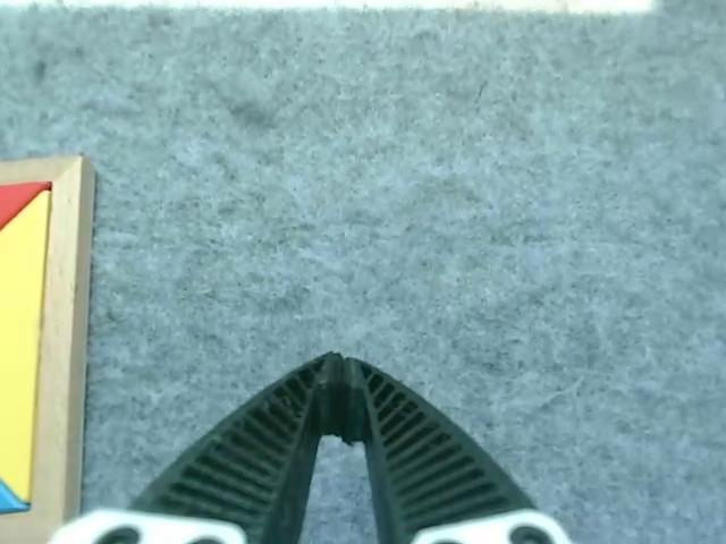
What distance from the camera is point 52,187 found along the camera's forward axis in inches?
6.53

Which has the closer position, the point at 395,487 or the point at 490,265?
the point at 395,487

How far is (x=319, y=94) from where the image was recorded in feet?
0.61

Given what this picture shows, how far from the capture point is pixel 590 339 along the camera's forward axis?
6.27 inches

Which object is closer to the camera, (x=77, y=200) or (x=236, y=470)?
(x=236, y=470)

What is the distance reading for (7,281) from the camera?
6.17 inches

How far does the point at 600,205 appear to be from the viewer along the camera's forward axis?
0.17 m

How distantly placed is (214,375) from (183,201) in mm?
60

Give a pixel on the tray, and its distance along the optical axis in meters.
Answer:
[72,341], 0.154 meters

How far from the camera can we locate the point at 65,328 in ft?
0.51

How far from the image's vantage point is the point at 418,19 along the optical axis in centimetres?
19.4

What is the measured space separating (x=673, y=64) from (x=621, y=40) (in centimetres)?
2.1

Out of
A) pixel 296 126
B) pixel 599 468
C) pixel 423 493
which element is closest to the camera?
pixel 423 493

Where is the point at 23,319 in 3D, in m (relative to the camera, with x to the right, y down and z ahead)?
(-0.106, 0.014, 0.154)

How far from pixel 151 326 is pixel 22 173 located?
0.07 m

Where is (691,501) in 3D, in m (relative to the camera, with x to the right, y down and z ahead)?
(0.091, 0.066, 0.148)

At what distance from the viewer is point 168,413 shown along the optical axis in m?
0.15

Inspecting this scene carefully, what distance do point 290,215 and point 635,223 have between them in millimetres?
115
